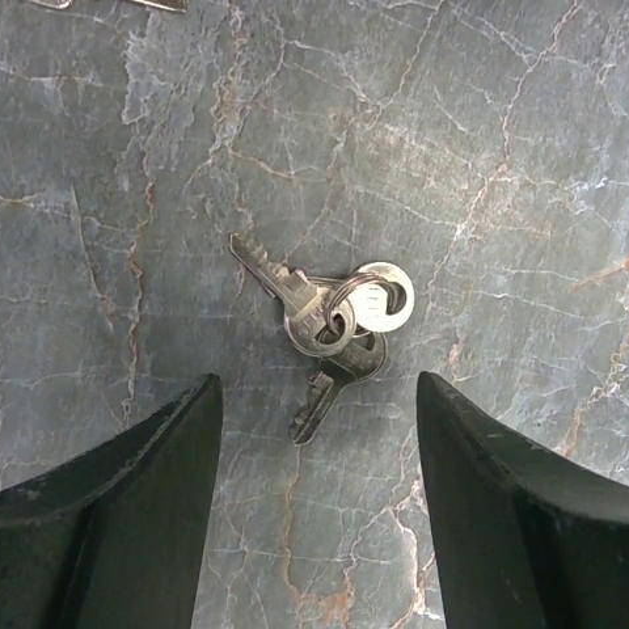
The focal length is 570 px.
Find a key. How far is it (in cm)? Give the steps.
Location: (349, 367)
Endpoints: (290, 425), (381, 334)
Size in pixels = sqrt((381 - 290)^2 + (425 - 334)^2) = 129 px
Actual size: about 3.6 cm
Depth = focal length * actual size / size in pixels = 570 * 3.6 / 129 = 15.9 cm
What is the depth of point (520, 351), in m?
0.166
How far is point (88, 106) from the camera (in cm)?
13.2
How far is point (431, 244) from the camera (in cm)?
15.4
